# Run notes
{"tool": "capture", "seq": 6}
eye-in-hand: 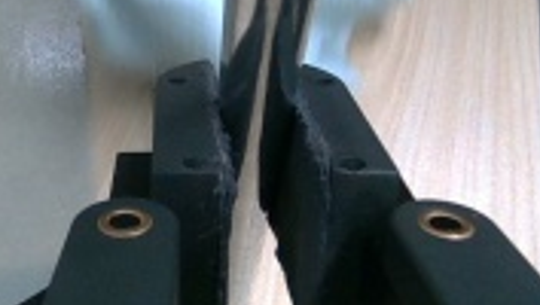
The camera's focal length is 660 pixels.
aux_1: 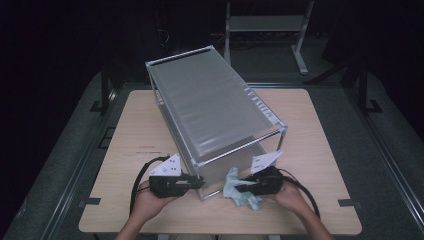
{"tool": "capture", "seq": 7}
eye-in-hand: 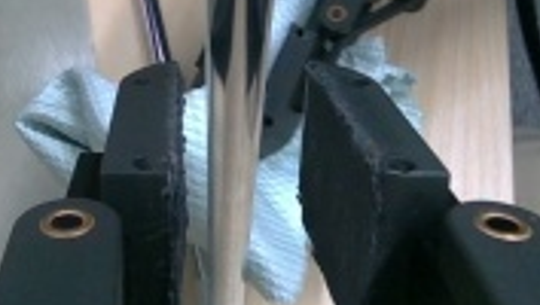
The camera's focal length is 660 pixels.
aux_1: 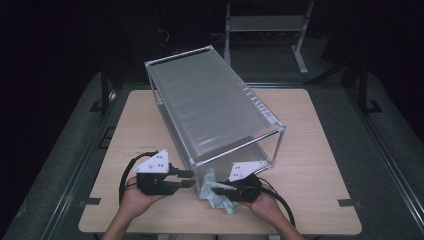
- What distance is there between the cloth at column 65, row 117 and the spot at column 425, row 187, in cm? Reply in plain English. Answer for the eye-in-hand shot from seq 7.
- Straight-line distance, the cloth at column 65, row 117 to the spot at column 425, row 187: 12.2 cm.
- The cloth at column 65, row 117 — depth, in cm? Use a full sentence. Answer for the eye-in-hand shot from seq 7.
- The camera is separated from the cloth at column 65, row 117 by 17.2 cm.
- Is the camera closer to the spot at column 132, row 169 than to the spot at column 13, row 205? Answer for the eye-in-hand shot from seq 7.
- Yep.
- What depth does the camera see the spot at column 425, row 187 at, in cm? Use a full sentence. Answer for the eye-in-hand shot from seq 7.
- Along the camera's viewing axis, the spot at column 425, row 187 is 7.4 cm out.
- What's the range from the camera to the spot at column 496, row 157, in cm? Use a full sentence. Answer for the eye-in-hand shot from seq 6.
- From where the picture was taken, the spot at column 496, row 157 is about 25.3 cm away.
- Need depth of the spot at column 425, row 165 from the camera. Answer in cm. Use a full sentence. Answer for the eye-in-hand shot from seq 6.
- The spot at column 425, row 165 is at a depth of 24.6 cm.
